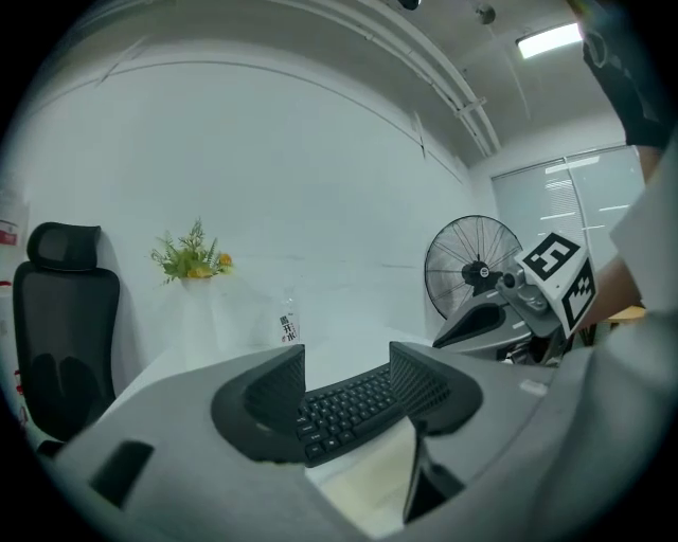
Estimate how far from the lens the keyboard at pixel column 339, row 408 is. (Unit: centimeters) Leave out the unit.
22.1
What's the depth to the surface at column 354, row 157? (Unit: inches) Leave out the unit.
28.4
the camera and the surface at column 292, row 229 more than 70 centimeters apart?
No.
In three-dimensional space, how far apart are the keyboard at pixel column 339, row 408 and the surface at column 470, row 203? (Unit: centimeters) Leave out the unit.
245.0
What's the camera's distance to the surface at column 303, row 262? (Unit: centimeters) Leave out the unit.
58.5
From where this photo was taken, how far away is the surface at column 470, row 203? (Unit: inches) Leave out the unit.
65.1
